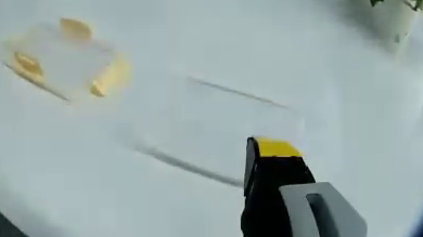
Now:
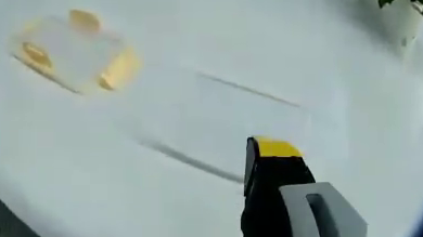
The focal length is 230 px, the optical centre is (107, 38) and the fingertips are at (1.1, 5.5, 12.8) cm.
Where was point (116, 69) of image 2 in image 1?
[108, 76]
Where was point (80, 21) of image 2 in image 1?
[71, 29]
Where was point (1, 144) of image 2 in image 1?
out of view
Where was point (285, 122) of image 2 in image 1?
[277, 124]
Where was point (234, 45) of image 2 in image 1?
[225, 50]
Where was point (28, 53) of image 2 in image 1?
[20, 62]
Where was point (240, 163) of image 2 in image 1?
[236, 166]
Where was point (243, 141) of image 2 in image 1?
[240, 143]
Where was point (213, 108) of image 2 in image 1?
[205, 113]
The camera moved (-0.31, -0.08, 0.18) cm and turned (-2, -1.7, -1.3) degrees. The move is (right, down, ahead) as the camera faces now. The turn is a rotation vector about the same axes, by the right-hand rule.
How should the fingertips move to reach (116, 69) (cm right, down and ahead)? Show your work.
Match in image 1: (108, 76)
Lens distortion: small
With the camera's turn undone = (108, 76) rotated by (2, 1.7, 1.3) degrees = (114, 68)
Disparity in x = 114 - 116 = -2 px, too small to triangulate
Depth ~ 28.1 cm
Right of the camera = (x - centre x) * depth / focal length = (116 - 107) * 28.1 / 230 = 1.1 cm
Down from the camera = (y - centre y) * depth / focal length = (69 - 38) * 28.1 / 230 = 3.8 cm
Offset = (right, down, depth) - fingertips = (1.1, 3.8, 28.1) - (1.1, 5.5, 12.8) = (0.0, -1.7, 15.3) cm
If I closed now, would that point be between the fingertips? no
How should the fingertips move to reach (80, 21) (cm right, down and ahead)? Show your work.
Match in image 1: (71, 29)
Lens distortion: small
With the camera's turn undone = (71, 29) rotated by (2, 1.7, 1.3) degrees = (78, 20)
Disparity in x = 78 - 80 = -2 px, too small to triangulate
Depth ~ 35.1 cm
Right of the camera = (x - centre x) * depth / focal length = (80 - 107) * 35.1 / 230 = -4.1 cm
Down from the camera = (y - centre y) * depth / focal length = (21 - 38) * 35.1 / 230 = -2.6 cm
Offset = (right, down, depth) - fingertips = (-4.1, -2.6, 35.1) - (1.1, 5.5, 12.8) = (-5.2, -8.1, 22.3) cm
If I closed now, would that point be between the fingertips? no
